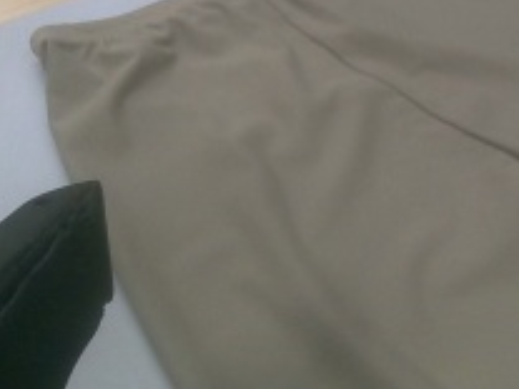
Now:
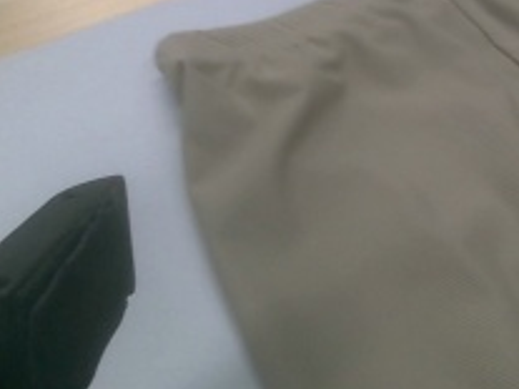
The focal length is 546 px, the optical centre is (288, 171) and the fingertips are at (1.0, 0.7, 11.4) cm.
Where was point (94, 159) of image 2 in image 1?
out of view
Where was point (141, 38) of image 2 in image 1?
[23, 35]
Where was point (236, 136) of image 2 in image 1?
[88, 91]
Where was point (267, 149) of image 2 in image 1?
[109, 96]
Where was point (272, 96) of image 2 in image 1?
[116, 62]
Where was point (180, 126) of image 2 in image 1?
[46, 89]
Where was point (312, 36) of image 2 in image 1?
[150, 22]
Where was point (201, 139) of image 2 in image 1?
[60, 94]
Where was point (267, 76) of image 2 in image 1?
[112, 49]
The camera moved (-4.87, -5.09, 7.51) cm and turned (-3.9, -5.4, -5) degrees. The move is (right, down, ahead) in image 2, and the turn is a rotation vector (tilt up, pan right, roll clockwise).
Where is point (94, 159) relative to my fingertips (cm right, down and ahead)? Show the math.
Match in image 1: out of view, so can't triangulate
Depth ~ 18.9 cm
Right of the camera = (x - centre x) * depth / focal length = (94 - 288) * 18.9 / 546 = -6.7 cm
Down from the camera = (y - centre y) * depth / focal length = (159 - 171) * 18.9 / 546 = -0.4 cm
From the fingertips = (right, down, depth) - fingertips = (-6.7, -0.4, 18.9) - (1.0, 0.7, 11.4) = (-7.7, -1.1, 7.5) cm
Between the fingers? no
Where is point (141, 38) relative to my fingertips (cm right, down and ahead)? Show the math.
Match in image 1: (23, 35)
Lens distortion: small
With the camera's turn undone = (23, 35) rotated by (3.9, 5.4, 5) degrees = (93, -19)
Parallax in y = -19 - 38 = -57 px
Pixels from centre = -19 - 171 = -190 px
Depth = (focal length * move down - pixels from centre * move ahead) / parallax = (546 * (-5.09) - (-190) * 7.51) / (-57) = (-2779.14 - (-1426.9)) / (-57) = -1352.24 / (-57) = 23.7 cm
Right of the camera = (x - centre x) * depth / focal length = (141 - 288) * 23.7 / 546 = -6.4 cm
Down from the camera = (y - centre y) * depth / focal length = (38 - 171) * 23.7 / 546 = -5.8 cm
From the fingertips = (right, down, depth) - fingertips = (-6.4, -5.8, 23.7) - (1.0, 0.7, 11.4) = (-7.4, -6.5, 12.3) cm
Between the fingers? no
